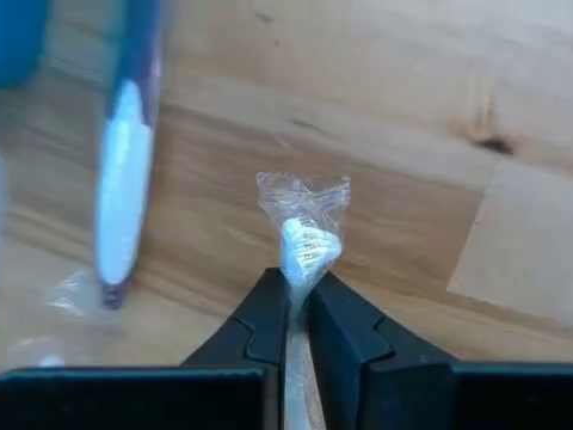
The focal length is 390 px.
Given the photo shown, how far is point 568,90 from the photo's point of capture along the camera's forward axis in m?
0.122

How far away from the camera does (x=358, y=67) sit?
0.121 m

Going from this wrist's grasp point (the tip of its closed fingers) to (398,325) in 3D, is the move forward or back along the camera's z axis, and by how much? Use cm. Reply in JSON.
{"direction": "back", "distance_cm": 3.8}

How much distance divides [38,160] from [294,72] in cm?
9.0

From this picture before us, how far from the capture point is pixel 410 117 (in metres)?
0.123

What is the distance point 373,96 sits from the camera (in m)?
0.122

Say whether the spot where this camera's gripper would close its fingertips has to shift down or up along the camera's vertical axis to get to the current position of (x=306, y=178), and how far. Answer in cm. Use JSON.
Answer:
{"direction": "up", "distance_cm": 3.0}

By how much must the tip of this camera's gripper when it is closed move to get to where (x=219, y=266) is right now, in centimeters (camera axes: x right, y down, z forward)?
(-2.7, -0.1, 2.1)

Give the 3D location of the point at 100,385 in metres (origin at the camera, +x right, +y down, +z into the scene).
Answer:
(-0.017, 0.015, 0.034)

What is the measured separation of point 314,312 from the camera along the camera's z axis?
0.086 metres

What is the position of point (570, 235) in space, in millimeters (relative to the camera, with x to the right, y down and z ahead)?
(90, 7, 129)

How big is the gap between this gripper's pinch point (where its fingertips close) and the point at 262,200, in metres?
0.031

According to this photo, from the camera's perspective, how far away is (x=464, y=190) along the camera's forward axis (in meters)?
0.126

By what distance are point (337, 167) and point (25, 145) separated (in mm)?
104

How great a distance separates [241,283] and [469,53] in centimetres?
10.2

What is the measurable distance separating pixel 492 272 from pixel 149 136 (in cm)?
11.8

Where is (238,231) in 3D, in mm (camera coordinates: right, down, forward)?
(-16, 5, 128)

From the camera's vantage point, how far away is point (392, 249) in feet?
0.425

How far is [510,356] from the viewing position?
0.135 m

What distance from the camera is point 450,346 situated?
0.442 ft

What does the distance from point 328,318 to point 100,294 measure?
3.65 inches

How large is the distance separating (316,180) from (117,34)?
7.9 centimetres
